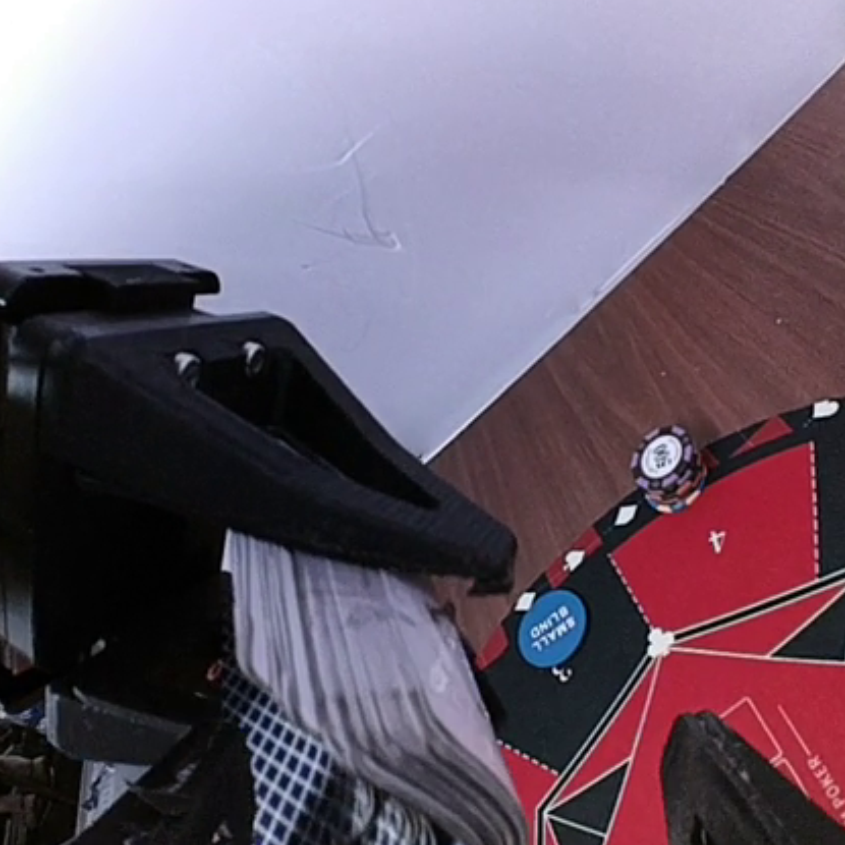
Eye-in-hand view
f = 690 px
[request] Pulling the blue disc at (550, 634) to centre it in the picture: is the trailing edge its left or right side?
[reply] right
[request] Suppose a grasp at the current spot misses the blue disc. Seen from the camera, which side of the empty grasp is the blue disc on, left or right?
[reply] right
